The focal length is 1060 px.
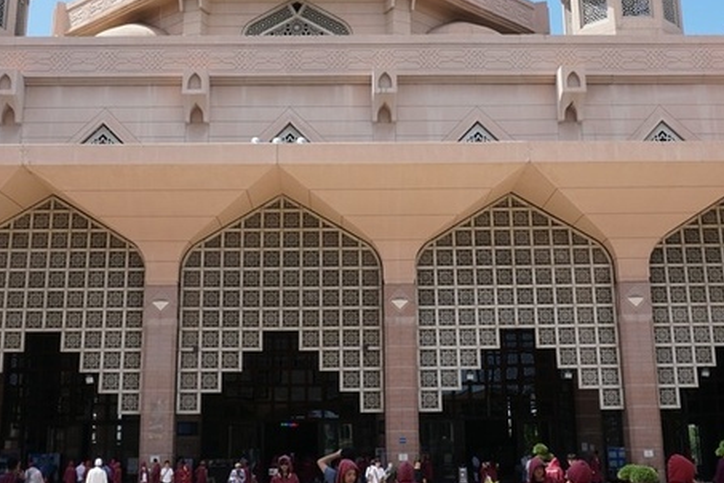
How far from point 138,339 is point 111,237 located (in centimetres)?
206

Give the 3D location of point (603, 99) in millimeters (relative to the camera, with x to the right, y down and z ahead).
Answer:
(5385, -3170, 23433)

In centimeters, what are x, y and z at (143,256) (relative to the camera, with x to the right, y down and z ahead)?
(-416, 26, 2019)

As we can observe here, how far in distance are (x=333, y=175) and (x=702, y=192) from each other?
687 cm

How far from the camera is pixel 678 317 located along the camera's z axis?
20.6m

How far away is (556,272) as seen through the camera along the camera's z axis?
2076 centimetres

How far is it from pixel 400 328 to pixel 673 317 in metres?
5.30

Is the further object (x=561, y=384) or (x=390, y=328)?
(x=561, y=384)

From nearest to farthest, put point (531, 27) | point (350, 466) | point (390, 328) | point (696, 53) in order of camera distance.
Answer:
1. point (350, 466)
2. point (390, 328)
3. point (696, 53)
4. point (531, 27)

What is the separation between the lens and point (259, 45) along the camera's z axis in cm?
2287

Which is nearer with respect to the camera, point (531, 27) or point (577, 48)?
point (577, 48)

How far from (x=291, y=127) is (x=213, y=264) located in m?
3.72

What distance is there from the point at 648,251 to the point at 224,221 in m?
8.09

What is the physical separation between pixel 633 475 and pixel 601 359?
5794 millimetres

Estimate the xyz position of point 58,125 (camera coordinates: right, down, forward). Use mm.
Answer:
(-6624, -2537, 22833)

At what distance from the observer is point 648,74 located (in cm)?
2339

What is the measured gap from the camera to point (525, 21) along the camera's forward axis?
1087 inches

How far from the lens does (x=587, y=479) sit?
320 inches

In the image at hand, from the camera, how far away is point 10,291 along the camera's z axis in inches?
802

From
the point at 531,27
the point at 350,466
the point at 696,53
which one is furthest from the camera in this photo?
the point at 531,27

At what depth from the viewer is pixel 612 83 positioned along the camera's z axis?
77.2ft

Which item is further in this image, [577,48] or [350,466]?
[577,48]

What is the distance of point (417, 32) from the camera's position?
25308mm
